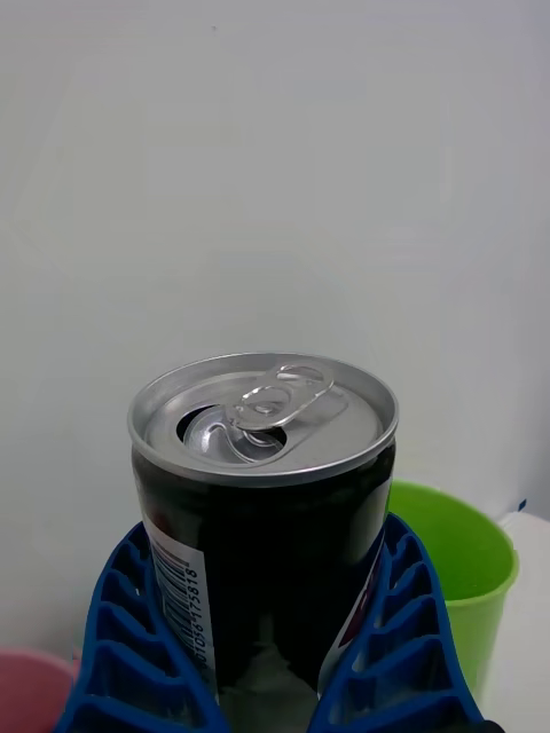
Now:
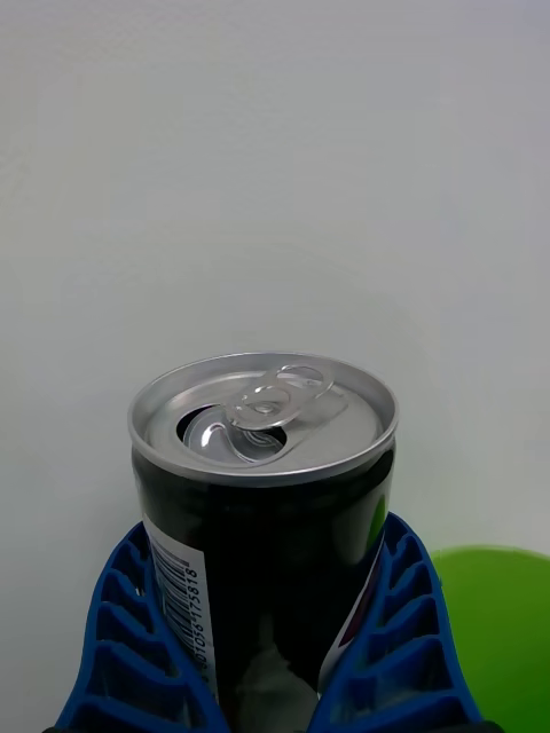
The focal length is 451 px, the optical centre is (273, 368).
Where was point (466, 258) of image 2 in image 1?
[374, 272]
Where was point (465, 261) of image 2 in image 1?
[373, 274]
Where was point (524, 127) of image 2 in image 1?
[411, 190]
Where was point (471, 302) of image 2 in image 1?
[378, 304]
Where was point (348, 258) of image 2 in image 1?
[291, 262]
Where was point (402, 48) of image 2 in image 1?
[327, 138]
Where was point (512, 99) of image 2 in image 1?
[402, 171]
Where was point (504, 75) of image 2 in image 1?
[395, 157]
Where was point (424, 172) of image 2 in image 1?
[342, 213]
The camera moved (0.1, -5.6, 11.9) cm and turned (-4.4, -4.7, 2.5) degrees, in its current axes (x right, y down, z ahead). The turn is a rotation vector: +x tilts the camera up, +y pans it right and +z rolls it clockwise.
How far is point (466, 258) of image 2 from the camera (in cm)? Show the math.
Same point in image 1: (374, 272)
Lens distortion: small
Without the rotation = (374, 272) rotated by (4.4, 4.7, -2.5) degrees = (411, 227)
Disparity in x = 411 - 466 = -55 px
Pixels from centre = 411 - 273 = 138 px
Depth = (focal length * move right - pixels from centre * move ahead) / disparity = (451 * 0.1 - 138 * 11.9) / (-55) = (45.1 - 1642.2) / (-55) = -1597.1 / (-55) = 29.0 cm
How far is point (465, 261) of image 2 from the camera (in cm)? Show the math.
Same point in image 1: (373, 274)
Lens distortion: small
Without the rotation = (373, 274) rotated by (4.4, 4.7, -2.5) degrees = (410, 229)
Disparity in x = 410 - 465 = -55 px
Pixels from centre = 410 - 273 = 137 px
Depth = (focal length * move right - pixels from centre * move ahead) / disparity = (451 * 0.1 - 137 * 11.9) / (-55) = (45.1 - 1630.3) / (-55) = -1585.2 / (-55) = 28.8 cm
